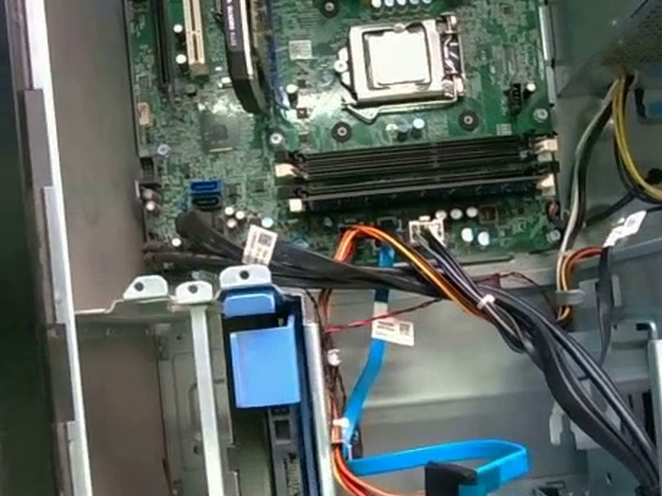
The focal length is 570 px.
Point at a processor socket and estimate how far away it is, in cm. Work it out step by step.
Position in the image: (394, 61)
Opposite edges: (337, 71), (460, 57)
Apparent span = sqrt((460 - 337)^2 + (71 - 57)^2) = 124 px
Actual span: about 7.3 cm
Depth = focal length * actual span / apparent span = 570 * 7.3 / 124 = 33.6 cm
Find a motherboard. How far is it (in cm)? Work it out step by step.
Position in the image: (313, 104)
Opposite edges: (136, 116), (550, 116)
Apparent span = 550 - 136 = 414 px
Actual span: about 24.1 cm
Depth = focal length * actual span / apparent span = 570 * 24.1 / 414 = 33.2 cm
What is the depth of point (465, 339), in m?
0.354
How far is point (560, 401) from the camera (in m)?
0.238
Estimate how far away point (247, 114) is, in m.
0.334
